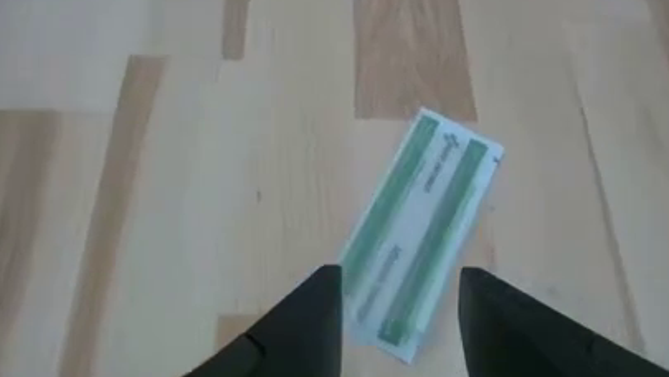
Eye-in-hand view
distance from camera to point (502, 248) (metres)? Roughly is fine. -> Somewhere near 0.18m.
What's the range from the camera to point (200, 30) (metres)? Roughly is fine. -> The camera is 0.22m from point (200, 30).
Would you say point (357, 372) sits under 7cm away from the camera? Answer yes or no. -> no
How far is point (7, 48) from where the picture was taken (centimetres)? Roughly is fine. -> 22cm, roughly.
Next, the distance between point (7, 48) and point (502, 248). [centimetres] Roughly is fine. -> Straight line: 20cm.
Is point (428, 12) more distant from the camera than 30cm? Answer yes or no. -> no
